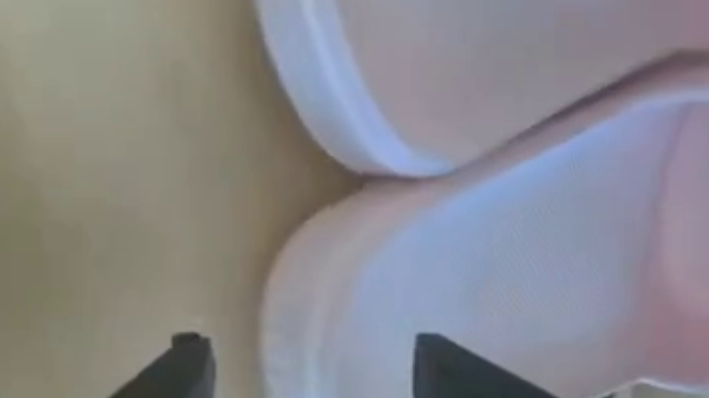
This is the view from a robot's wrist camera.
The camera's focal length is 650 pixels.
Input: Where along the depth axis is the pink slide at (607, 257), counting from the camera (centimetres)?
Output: About 21.6 cm
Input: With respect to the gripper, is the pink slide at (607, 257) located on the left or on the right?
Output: Right
